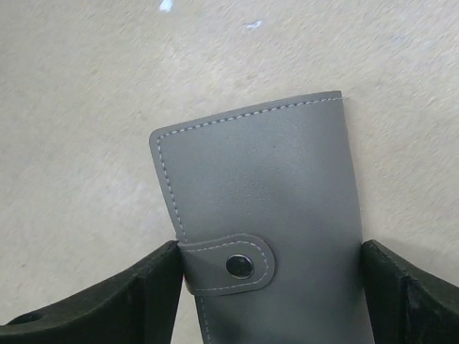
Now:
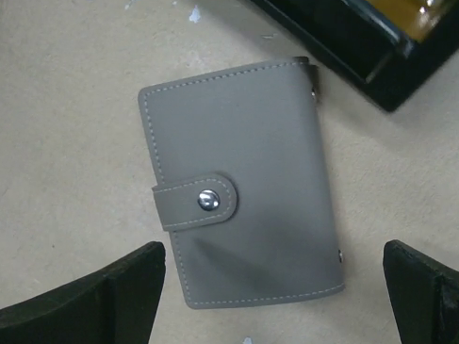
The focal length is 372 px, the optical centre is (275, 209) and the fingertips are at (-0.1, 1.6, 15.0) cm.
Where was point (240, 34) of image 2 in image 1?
[219, 23]
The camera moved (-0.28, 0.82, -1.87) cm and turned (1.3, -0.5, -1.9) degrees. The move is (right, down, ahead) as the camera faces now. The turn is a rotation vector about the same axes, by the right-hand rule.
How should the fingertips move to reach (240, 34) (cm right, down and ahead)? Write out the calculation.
Same point in image 1: (219, 23)
Lens distortion: small
Corrected for the turn = (219, 23) rotated by (-1.3, 0.5, 1.9) degrees = (229, 32)
Disparity in x = 229 - 240 = -11 px
Pixels from centre = 229 - 275 = -46 px
Depth = (focal length * move right - pixels from centre * move ahead) / disparity = (372 * (-0.28) - (-46) * (-1.87)) / (-11) = (-104.16 - 86.02) / (-11) = -190.18 / (-11) = 17.3 cm
Right of the camera = (x - centre x) * depth / focal length = (240 - 275) * 17.3 / 372 = -1.6 cm
Down from the camera = (y - centre y) * depth / focal length = (34 - 209) * 17.3 / 372 = -8.1 cm
Offset = (right, down, depth) - fingertips = (-1.6, -8.1, 17.3) - (-0.1, 1.6, 15.0) = (-1.5, -9.7, 2.3) cm
Would the fingertips close on that exact spot? no
